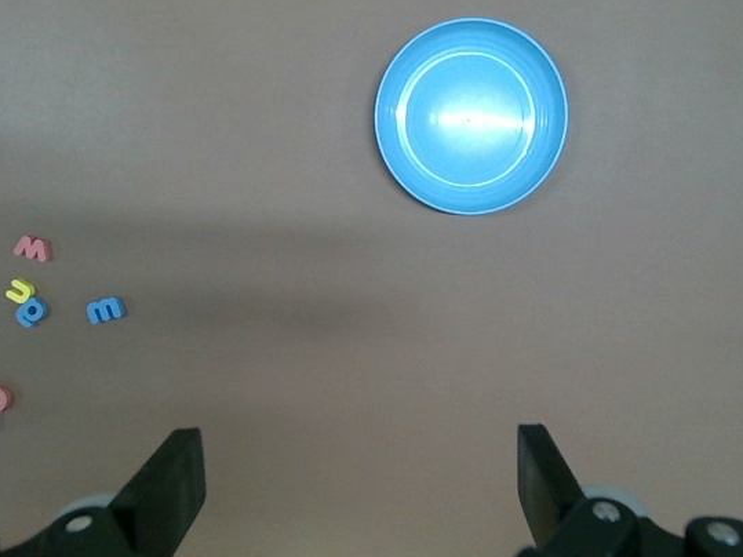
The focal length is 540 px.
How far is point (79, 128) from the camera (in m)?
0.573
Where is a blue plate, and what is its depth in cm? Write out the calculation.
Pixel: (472, 109)
Endpoints: (471, 18), (471, 214)
Size in the image = 214 − 18 = 196 px
Physical size ≈ 19.8 cm
Distance from the camera = focal length × physical size ÷ size in the image = 540 × 19.8 ÷ 196 = 54.6 cm
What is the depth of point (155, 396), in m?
0.614
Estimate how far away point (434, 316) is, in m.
0.596
